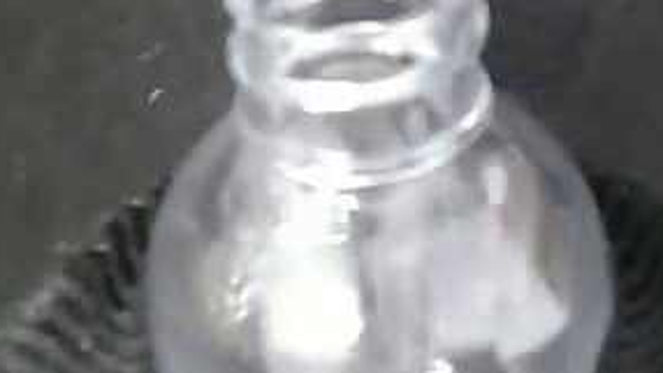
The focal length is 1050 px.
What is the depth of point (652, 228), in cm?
11.2
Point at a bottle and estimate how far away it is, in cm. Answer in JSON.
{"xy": [383, 293], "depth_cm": 10.7}
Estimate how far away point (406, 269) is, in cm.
10.8
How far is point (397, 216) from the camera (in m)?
0.109
